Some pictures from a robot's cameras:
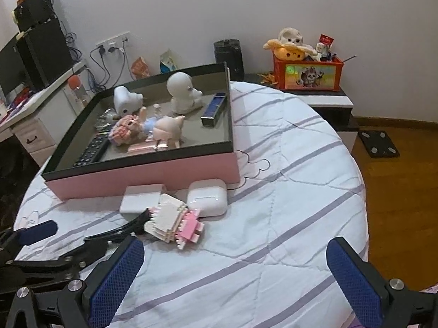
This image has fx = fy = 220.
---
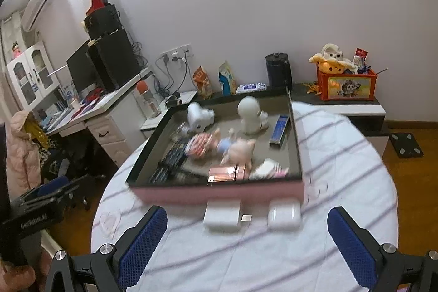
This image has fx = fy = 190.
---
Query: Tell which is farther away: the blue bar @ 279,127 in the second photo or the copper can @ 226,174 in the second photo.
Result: The blue bar
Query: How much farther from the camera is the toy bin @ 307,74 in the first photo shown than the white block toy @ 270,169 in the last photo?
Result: 62.9 centimeters
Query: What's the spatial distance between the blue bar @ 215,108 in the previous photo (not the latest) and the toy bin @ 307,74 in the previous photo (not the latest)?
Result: About 78.0 centimeters
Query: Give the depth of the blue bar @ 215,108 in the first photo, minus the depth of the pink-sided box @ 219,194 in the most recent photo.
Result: 6.7 centimeters
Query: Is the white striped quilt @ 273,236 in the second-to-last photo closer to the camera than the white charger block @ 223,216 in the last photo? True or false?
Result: True
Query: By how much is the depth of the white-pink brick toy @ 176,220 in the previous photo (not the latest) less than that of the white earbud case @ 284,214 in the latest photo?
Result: 3.6 centimeters
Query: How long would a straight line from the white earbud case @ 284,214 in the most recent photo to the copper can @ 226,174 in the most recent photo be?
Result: About 9.3 centimeters
